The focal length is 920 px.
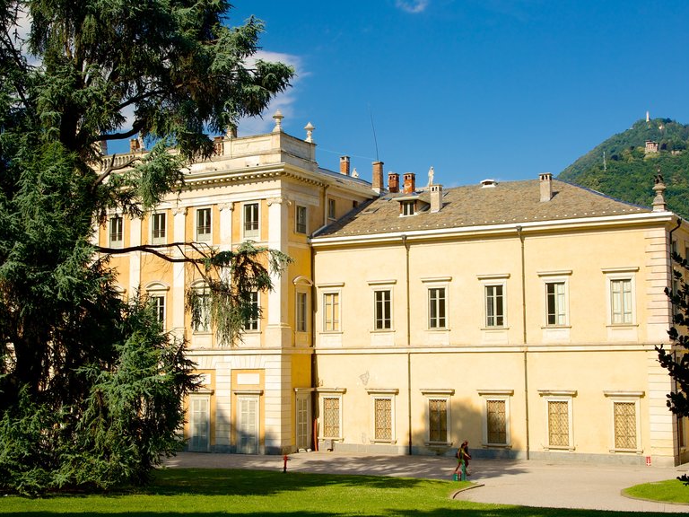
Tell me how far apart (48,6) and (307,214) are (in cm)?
1759

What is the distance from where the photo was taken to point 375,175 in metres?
45.8

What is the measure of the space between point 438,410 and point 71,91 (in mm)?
19046

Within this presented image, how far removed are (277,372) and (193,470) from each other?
23.8 feet

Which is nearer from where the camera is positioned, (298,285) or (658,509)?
(658,509)

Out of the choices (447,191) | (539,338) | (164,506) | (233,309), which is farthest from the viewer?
(447,191)

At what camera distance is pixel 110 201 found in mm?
22780

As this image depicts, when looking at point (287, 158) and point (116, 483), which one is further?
point (287, 158)

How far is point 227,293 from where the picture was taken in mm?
23585

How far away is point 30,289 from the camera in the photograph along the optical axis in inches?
784

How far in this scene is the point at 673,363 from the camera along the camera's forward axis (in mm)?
10972

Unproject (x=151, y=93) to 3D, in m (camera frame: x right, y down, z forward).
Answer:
(-5.03, -4.28, 23.99)

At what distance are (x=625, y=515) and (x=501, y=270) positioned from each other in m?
17.1

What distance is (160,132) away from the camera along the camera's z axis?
23.6 metres

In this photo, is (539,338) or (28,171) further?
(539,338)

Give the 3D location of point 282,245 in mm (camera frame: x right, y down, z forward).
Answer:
(-2451, -511, 36274)

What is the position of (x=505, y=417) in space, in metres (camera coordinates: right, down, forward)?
(5.82, 5.75, 33.36)

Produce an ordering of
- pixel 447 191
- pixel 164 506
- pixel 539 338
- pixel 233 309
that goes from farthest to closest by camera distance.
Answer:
pixel 447 191 > pixel 539 338 > pixel 233 309 > pixel 164 506

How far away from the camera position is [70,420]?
20.8 meters

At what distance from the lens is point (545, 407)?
32740 millimetres

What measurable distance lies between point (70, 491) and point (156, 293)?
1868 cm

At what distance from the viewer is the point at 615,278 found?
105 ft

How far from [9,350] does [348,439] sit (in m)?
18.4
